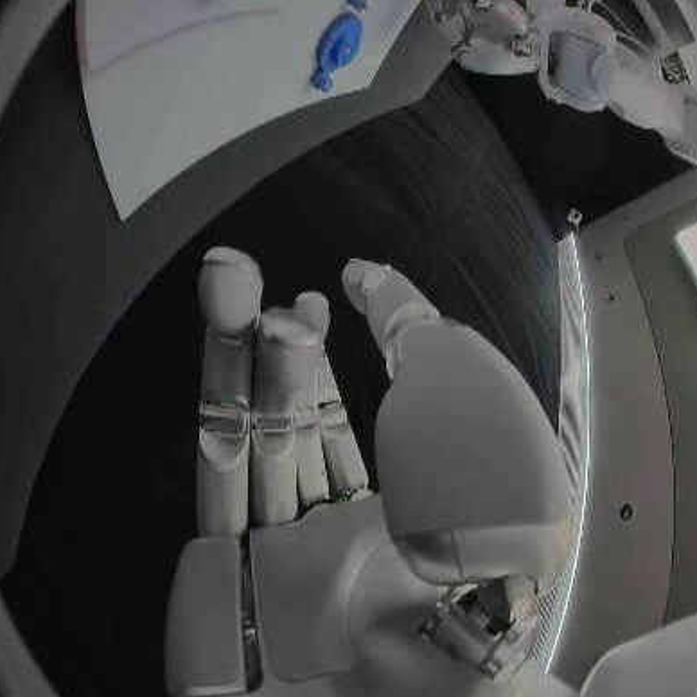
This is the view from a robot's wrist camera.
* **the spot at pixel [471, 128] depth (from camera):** 149.5 centimeters
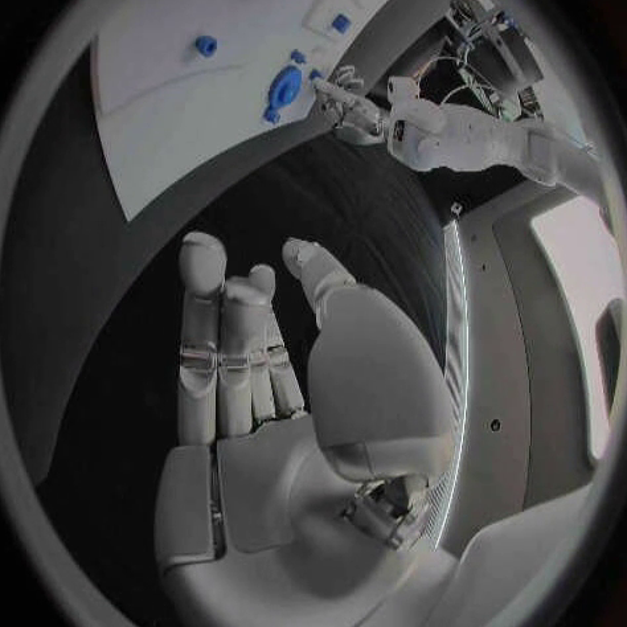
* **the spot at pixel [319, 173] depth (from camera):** 86.8 centimeters
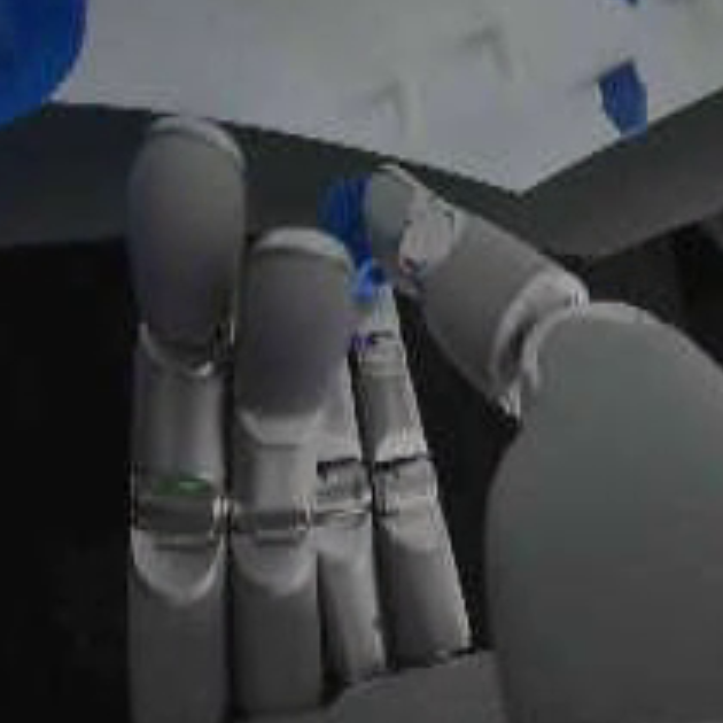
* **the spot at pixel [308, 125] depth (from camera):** 17.5 centimeters
